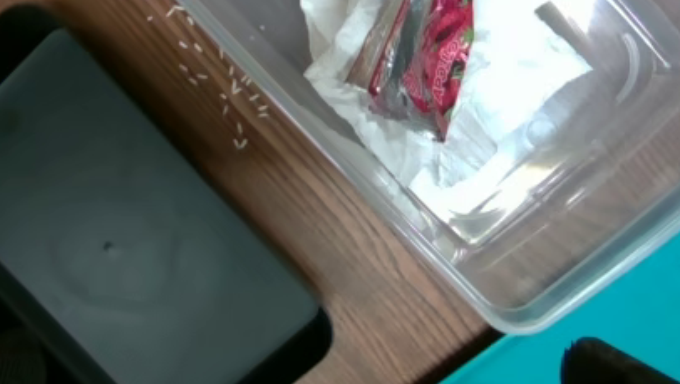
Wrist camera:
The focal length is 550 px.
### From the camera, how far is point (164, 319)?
362 mm.

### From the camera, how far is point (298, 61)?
329 mm.

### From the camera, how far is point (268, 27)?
325 mm.

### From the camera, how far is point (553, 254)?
350 mm.

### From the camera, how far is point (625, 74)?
327 mm.

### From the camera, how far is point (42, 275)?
358 mm.

